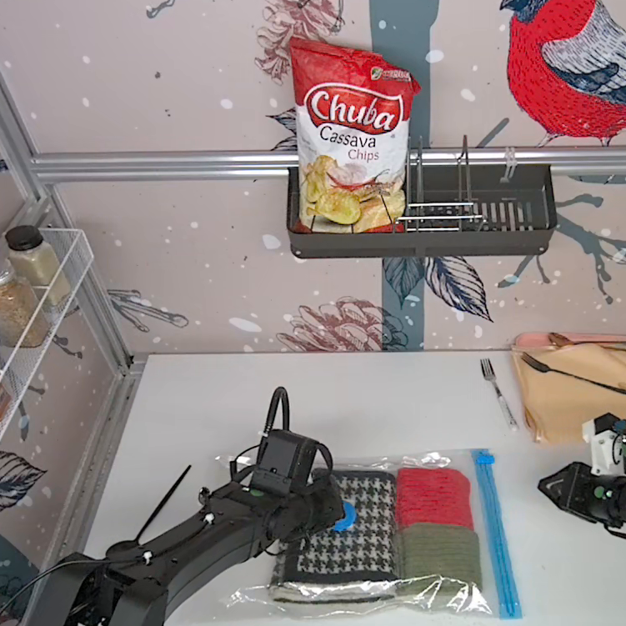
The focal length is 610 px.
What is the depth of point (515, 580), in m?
0.917
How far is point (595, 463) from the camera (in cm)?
81.5
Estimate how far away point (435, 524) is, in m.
0.945
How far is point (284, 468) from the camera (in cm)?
72.2
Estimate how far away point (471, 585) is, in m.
0.881
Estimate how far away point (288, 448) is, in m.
0.730
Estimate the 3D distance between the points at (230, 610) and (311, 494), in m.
0.220
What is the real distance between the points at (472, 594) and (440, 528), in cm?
11.1
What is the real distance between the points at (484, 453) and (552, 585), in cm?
25.1
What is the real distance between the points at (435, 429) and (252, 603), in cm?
43.5
